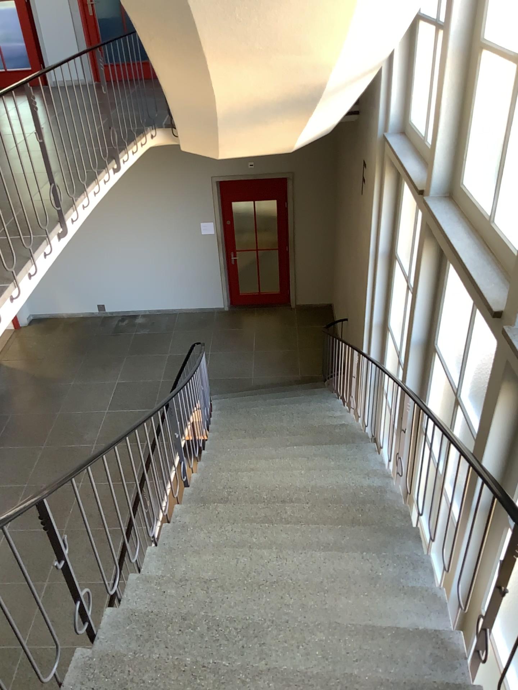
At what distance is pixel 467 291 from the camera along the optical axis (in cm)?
312

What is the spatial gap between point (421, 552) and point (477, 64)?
2.87 meters

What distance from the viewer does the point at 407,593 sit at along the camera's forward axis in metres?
2.84

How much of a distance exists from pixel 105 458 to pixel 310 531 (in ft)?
4.87

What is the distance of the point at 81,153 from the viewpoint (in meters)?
4.21

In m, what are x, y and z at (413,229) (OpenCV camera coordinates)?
(1.25, -0.87, 4.59)

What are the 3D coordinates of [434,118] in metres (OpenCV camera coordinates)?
(1.16, -1.44, 3.75)

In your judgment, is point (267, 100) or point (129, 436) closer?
point (129, 436)

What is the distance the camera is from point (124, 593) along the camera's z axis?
9.44ft

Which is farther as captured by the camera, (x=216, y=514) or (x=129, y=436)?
(x=216, y=514)

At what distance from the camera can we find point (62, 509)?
225 centimetres

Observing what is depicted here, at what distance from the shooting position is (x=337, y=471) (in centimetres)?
461

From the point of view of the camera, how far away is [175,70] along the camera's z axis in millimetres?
3504

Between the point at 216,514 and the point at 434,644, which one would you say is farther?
the point at 216,514

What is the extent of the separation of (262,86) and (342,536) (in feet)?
9.47

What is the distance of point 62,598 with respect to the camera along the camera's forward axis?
219cm

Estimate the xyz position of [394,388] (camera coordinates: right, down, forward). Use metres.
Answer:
(1.09, 0.40, 4.56)

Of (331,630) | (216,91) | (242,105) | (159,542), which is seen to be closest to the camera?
(331,630)

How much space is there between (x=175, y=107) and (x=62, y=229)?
1275 millimetres

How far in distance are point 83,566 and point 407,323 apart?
132 inches

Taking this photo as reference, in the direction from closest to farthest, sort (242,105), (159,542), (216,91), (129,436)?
(129,436) → (159,542) → (216,91) → (242,105)

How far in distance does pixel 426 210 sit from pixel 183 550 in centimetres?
278

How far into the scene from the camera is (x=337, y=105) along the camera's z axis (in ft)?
14.2
